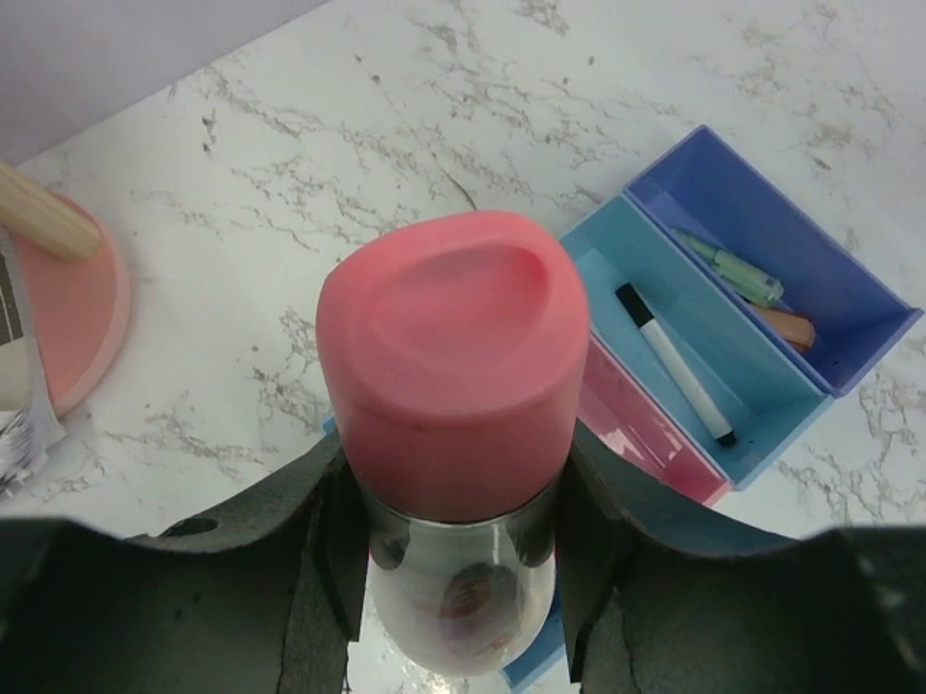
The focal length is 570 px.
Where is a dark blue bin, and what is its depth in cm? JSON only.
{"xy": [702, 188], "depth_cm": 38.4}
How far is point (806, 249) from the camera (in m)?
0.347
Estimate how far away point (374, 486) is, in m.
0.098
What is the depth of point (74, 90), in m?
0.406
